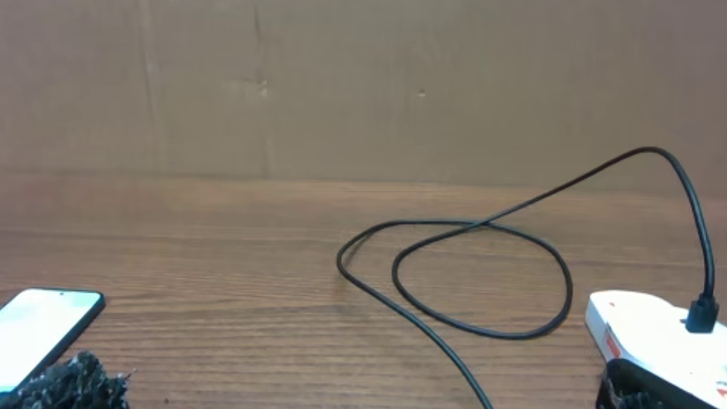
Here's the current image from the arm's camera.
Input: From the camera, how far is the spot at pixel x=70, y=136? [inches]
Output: 25.4 inches
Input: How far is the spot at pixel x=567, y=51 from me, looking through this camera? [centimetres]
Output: 54.8 centimetres
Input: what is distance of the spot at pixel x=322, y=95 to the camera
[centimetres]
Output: 59.3 centimetres
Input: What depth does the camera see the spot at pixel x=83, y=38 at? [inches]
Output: 23.2 inches
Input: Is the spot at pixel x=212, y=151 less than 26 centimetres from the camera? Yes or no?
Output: no
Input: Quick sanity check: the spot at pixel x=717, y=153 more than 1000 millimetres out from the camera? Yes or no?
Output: no
